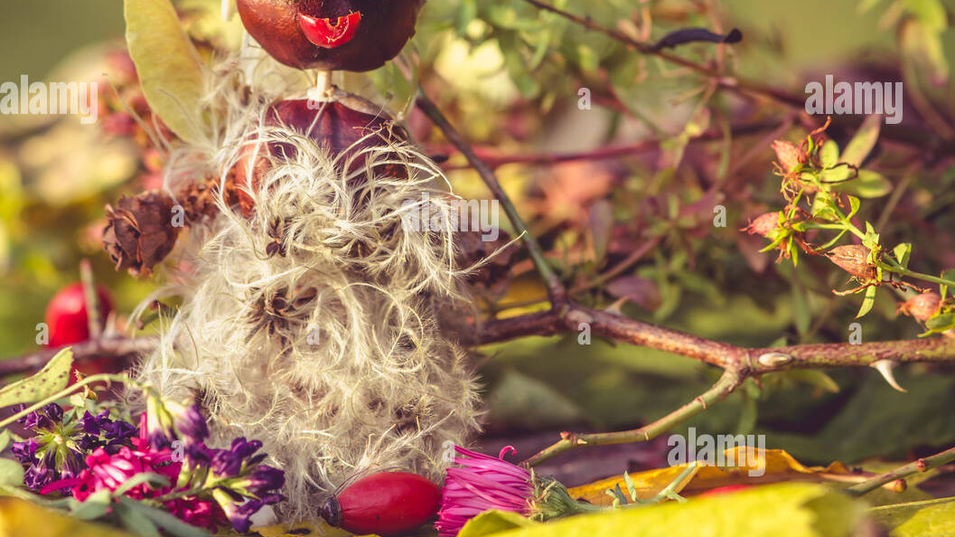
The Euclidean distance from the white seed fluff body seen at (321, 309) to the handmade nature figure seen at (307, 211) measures 0.7 inches.
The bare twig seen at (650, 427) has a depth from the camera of 8.2 inches.
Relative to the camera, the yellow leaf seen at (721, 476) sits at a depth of 8.3 inches.
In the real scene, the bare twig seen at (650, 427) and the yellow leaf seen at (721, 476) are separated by 0.6 inches, point to point.
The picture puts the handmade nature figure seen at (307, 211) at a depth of 8.1 inches.
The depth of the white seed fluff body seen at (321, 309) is 8.4 inches.
